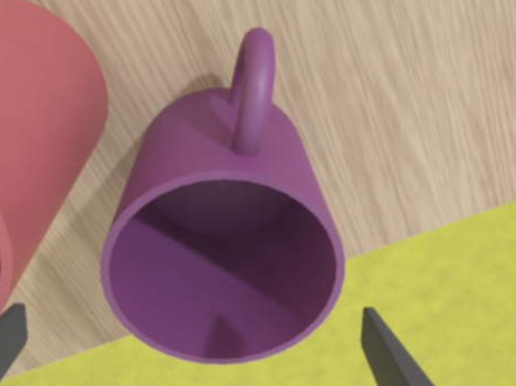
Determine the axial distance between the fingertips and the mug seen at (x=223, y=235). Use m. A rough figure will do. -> ~0.12 meters
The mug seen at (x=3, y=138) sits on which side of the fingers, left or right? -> left
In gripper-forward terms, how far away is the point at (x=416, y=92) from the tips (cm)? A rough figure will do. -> ~11 centimeters
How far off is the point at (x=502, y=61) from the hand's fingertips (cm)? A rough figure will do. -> ~18 centimeters
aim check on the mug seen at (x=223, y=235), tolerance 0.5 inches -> no
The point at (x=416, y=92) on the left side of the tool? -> no
